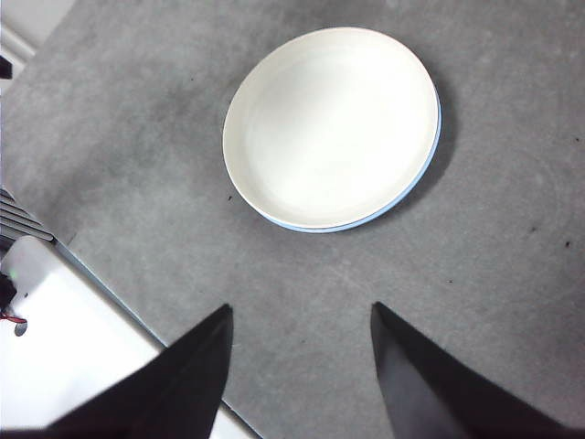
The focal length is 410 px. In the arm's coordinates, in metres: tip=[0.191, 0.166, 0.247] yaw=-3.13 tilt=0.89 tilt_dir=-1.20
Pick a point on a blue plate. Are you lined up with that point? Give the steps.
Blue plate: at (430, 155)
Spot straight below the gripper: (418, 377)
Offset right in the picture ≈ 0.033 m
Offset up in the picture ≈ 0.169 m
Picture right, in the arm's axes = (cos(yaw), sin(yaw)) = (cos(-3.13), sin(-3.13)) = (-1.000, -0.012)
Picture up, in the arm's axes = (-sin(yaw), cos(yaw)) = (0.012, -1.000)
Move = offset right · picture right + offset up · picture up = 0.033 · (-1.000, -0.012) + 0.169 · (0.012, -1.000) = (-0.031, -0.169) m
Target = tip + move = (0.191, 0.166) + (-0.031, -0.169) = (0.160, -0.003) m
Distance to move = √((-0.031)² + (-0.169)²) = 0.172 m
Lined up (within 0.02 m)? 0.172 ≥ 0.02, so no
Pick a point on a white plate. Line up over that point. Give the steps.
White plate: at (331, 123)
Spot straight below the gripper: (418, 377)
Offset right in the picture ≈ -0.054 m
Offset up in the picture ≈ 0.235 m
Picture right, in the arm's axes = (cos(yaw), sin(yaw)) = (cos(-3.13), sin(-3.13)) = (-1.000, -0.012)
Picture up, in the arm's axes = (-sin(yaw), cos(yaw)) = (0.012, -1.000)
Move = offset right · picture right + offset up · picture up = -0.054 · (-1.000, -0.012) + 0.235 · (0.012, -1.000) = (0.057, -0.234) m
Target = tip + move = (0.191, 0.166) + (0.057, -0.234) = (0.248, -0.068) m
Distance to move = √(0.057² + (-0.234)²) = 0.241 m
Lined up to begin with (within 0.02 m)? 0.241 ≥ 0.02, so no
